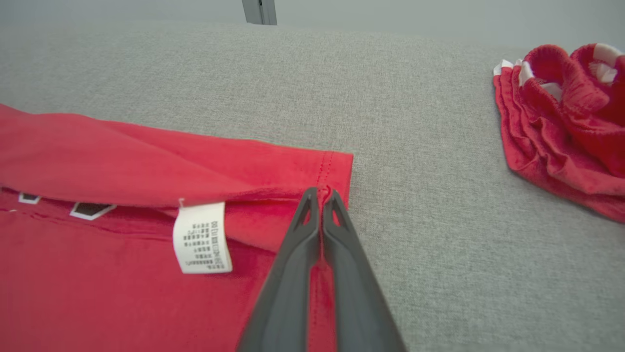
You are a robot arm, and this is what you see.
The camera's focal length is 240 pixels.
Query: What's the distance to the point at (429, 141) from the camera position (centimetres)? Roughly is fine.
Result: About 18 centimetres.
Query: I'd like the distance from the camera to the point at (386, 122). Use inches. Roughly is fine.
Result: The point at (386, 122) sits about 8 inches away.
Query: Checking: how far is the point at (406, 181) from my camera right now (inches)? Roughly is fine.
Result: Its depth is about 6 inches.
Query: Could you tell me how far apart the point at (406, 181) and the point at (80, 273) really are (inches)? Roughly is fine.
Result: It's about 8 inches.
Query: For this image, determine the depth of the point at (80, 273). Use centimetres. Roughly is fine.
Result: Close to 13 centimetres.
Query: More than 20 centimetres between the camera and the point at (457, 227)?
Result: no
